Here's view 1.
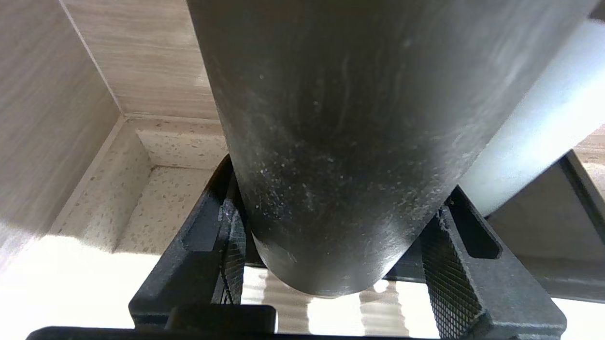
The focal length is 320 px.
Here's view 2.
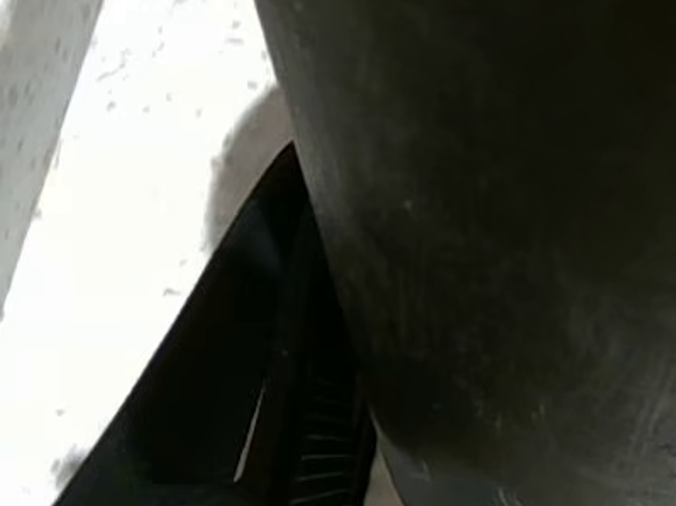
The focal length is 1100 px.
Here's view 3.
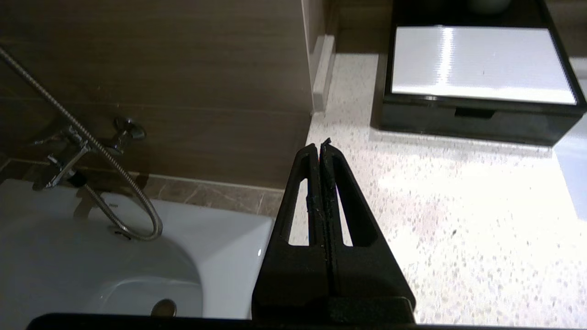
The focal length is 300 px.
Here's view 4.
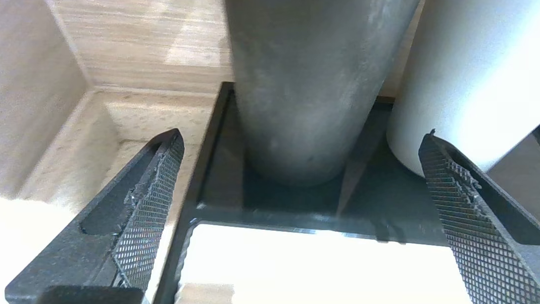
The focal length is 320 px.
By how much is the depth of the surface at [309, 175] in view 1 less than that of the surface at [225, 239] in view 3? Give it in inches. 20.8 in
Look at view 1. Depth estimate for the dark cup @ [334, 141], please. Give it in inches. approximately 2.8 in
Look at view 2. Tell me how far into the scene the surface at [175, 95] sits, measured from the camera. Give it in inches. approximately 10.9 in
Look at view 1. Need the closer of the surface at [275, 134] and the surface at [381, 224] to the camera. the surface at [275, 134]
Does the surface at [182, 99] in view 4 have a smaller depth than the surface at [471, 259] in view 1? nope
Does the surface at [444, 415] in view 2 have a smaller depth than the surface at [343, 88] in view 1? nope
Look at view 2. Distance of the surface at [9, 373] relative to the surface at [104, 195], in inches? approximately 1.8 in
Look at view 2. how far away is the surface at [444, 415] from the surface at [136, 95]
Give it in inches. approximately 6.9 in
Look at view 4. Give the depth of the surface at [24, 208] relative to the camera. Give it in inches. approximately 7.3 in
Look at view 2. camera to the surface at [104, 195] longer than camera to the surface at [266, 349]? yep
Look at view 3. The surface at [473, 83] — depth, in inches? approximately 14.0 in
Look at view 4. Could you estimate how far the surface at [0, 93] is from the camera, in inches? approximately 6.9 in
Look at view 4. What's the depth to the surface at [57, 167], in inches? approximately 8.4 in
